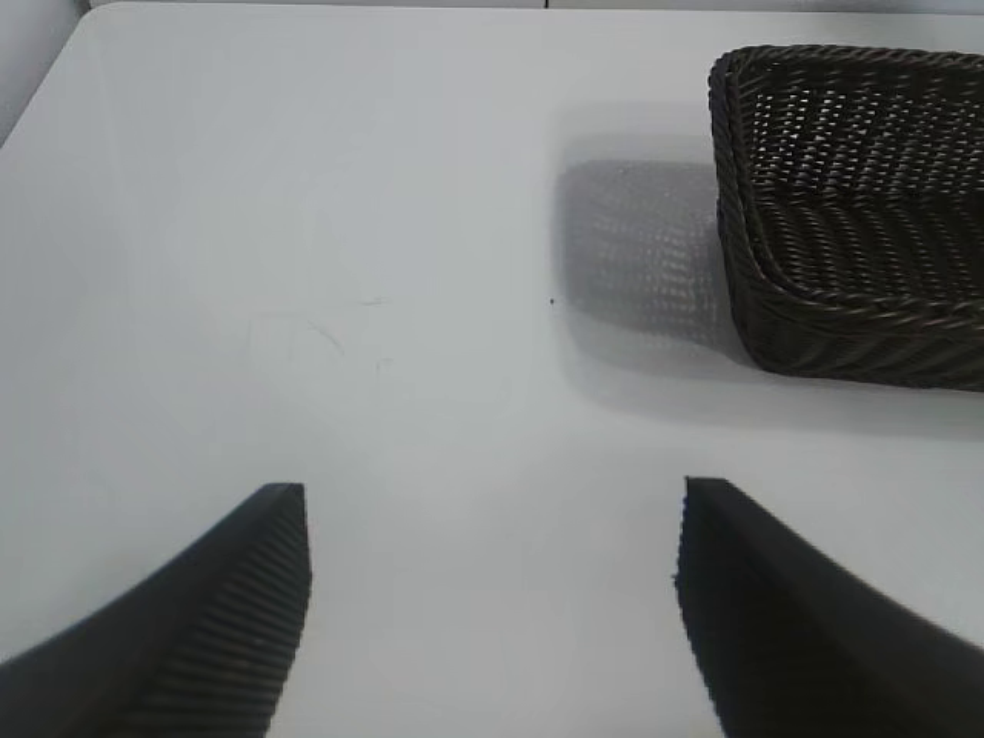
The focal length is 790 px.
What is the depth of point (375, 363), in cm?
43.0
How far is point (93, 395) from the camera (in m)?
0.410
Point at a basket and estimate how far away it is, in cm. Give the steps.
Pixel: (849, 149)
Opposite edges: (847, 48), (847, 378)
Size in pixels = 378 - 48 = 330 px
Real size ~ 19.0 cm
Depth = focal length * real size / size in pixels = 790 * 19.0 / 330 = 45.5 cm
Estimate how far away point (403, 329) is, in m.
0.446
